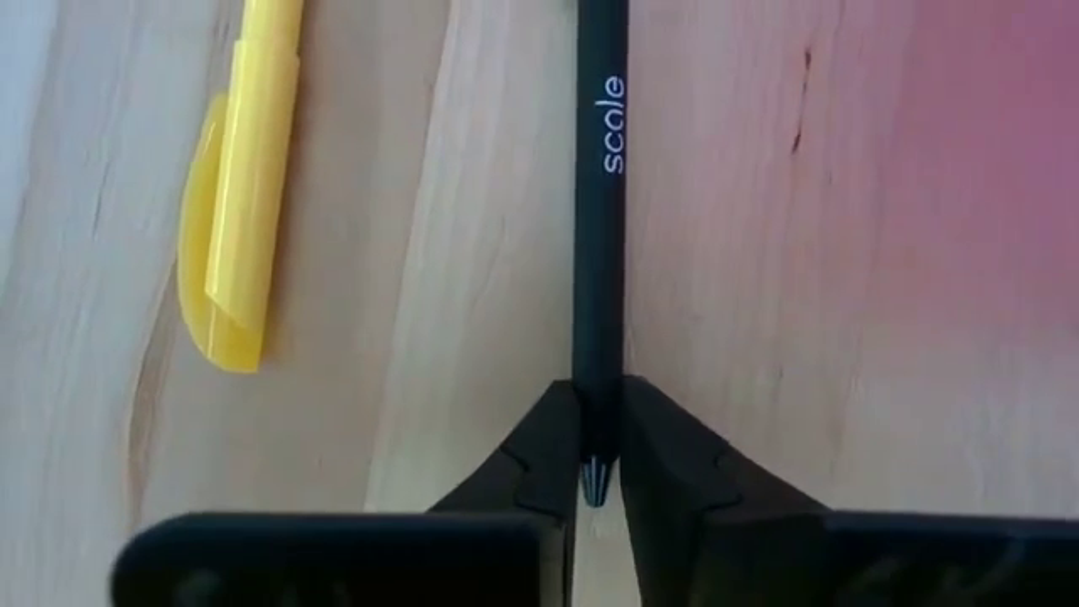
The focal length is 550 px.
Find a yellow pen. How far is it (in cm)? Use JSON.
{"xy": [246, 188], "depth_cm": 9.9}
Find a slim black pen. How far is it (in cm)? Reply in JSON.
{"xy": [599, 221], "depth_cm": 9.7}
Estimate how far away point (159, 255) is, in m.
0.11
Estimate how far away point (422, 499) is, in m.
0.11
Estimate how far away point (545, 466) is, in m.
0.07
